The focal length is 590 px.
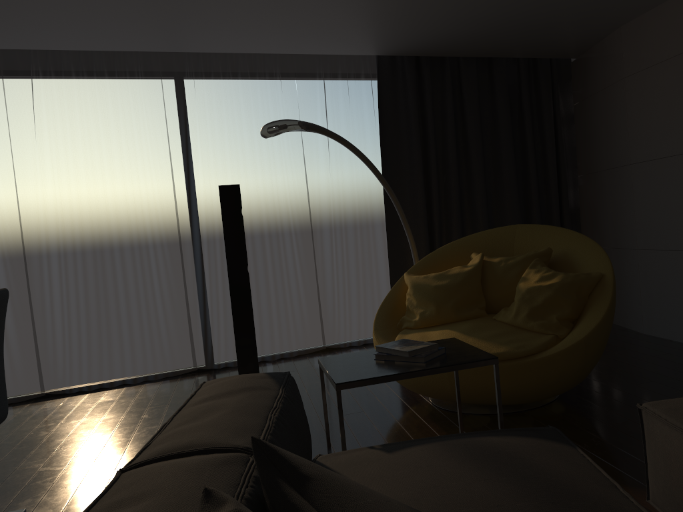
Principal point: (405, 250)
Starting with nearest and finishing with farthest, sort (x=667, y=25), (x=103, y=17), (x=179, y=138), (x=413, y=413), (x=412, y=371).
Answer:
(x=412, y=371), (x=413, y=413), (x=103, y=17), (x=667, y=25), (x=179, y=138)

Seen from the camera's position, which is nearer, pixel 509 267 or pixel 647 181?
pixel 509 267

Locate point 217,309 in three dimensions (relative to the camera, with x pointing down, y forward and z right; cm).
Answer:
(49, 490, -158)

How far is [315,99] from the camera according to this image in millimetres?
5242

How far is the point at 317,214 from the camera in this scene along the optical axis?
524cm

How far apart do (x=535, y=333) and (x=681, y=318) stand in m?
1.81

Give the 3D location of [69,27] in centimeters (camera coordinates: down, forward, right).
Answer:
(-140, 369, -211)

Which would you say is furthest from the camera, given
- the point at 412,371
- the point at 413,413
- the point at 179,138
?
the point at 179,138

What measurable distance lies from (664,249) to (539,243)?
128 cm

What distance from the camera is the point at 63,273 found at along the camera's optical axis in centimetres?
450

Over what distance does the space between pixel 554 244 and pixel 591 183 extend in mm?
2038

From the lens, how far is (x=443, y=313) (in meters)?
3.57

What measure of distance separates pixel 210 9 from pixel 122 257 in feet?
6.92

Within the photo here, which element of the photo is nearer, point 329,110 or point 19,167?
point 19,167

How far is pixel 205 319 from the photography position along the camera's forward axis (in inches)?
191

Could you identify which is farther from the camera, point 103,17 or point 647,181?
point 647,181

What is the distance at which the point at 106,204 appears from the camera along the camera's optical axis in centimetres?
464

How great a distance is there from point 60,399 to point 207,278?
139cm

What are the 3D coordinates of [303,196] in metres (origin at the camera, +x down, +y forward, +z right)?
(-0.48, 5.18, -0.91)

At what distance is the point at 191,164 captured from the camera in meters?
4.83

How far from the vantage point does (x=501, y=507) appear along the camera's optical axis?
1286mm

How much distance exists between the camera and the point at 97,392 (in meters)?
4.54

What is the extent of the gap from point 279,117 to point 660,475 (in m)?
4.20
